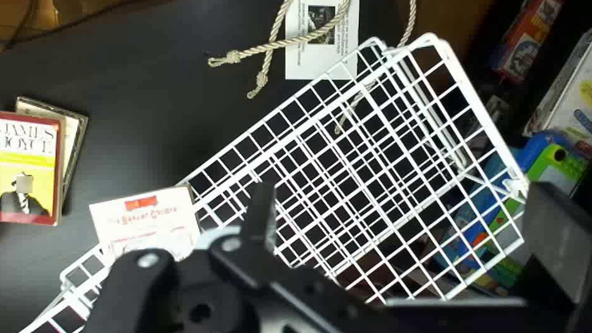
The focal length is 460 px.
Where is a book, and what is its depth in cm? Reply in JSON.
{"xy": [27, 138], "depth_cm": 74.3}
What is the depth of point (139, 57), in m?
0.771
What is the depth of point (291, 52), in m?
0.804
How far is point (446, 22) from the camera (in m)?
1.347
